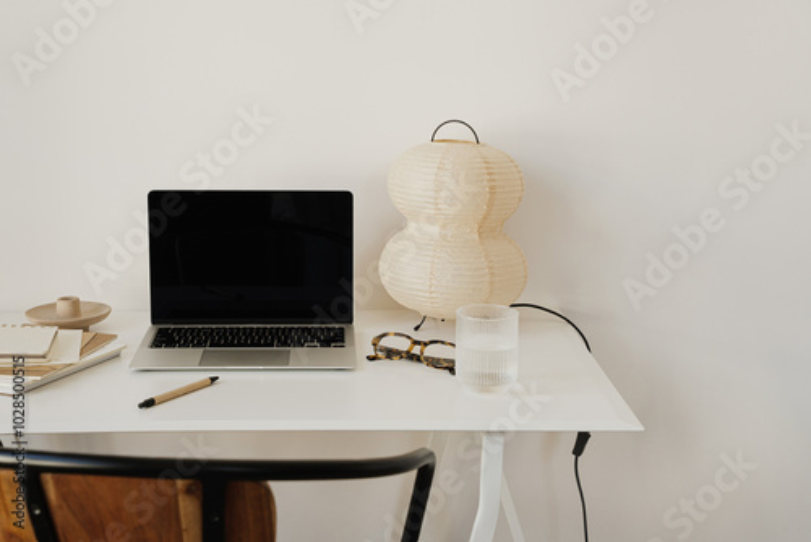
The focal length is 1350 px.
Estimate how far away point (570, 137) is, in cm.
210.0
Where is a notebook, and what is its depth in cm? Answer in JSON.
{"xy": [250, 281], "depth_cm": 200.0}
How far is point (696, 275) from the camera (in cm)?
215.8
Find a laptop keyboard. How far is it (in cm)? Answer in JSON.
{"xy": [247, 336], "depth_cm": 196.0}
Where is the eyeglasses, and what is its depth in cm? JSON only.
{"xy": [406, 351], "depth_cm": 190.7}
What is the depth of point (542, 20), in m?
2.06
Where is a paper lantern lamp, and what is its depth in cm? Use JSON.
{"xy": [453, 227], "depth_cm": 196.8}
